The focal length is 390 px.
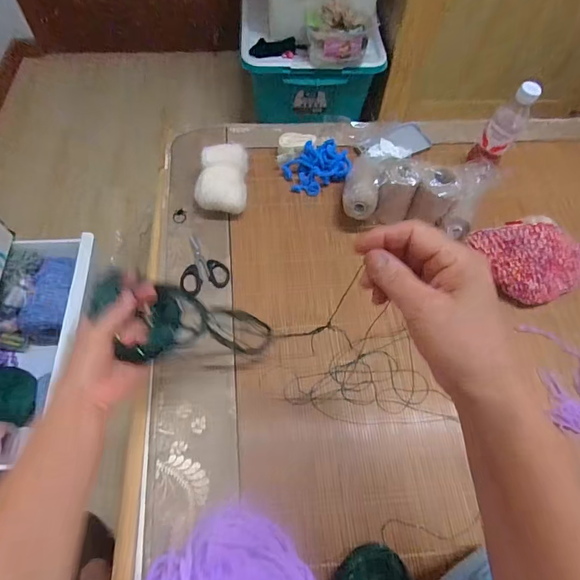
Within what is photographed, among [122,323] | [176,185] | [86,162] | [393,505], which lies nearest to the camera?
[122,323]

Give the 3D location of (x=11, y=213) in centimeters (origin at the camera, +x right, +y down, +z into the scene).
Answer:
(-104.7, -28.9, 147.4)

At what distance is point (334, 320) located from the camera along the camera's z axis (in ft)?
1.97

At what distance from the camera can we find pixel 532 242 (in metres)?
0.60

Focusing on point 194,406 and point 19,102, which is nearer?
point 194,406

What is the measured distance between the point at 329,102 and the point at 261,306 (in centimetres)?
99.3

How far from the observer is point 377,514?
0.49m

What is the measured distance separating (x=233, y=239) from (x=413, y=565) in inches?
20.69

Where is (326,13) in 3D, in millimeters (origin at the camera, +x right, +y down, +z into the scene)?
(108, -821, 1162)

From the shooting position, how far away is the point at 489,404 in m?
0.24

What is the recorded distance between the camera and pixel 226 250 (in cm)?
66.3

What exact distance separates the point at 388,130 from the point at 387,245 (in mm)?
622

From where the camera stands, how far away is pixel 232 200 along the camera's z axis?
665 mm

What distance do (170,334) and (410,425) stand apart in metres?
0.34

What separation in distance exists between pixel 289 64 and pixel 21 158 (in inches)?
44.63

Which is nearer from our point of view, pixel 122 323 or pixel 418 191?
pixel 122 323

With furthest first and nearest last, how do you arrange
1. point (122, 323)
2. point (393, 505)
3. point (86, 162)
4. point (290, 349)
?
point (86, 162) → point (290, 349) → point (393, 505) → point (122, 323)

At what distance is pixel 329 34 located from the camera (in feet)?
3.88

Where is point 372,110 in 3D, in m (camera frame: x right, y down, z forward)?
(0.290, -0.633, 1.381)

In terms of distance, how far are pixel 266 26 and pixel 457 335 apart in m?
1.36

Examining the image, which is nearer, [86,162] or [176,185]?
[176,185]

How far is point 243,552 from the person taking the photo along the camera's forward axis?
426mm

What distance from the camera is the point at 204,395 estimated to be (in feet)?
1.80
